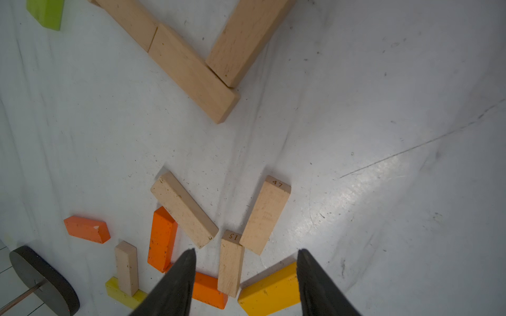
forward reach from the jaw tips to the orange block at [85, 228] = 0.145 metres
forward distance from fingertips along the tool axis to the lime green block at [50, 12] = 0.174 metres
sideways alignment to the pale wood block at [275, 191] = Right by 0.024 metres
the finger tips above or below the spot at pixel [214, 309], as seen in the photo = Above
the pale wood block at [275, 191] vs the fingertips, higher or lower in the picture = Higher
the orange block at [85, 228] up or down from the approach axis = Down
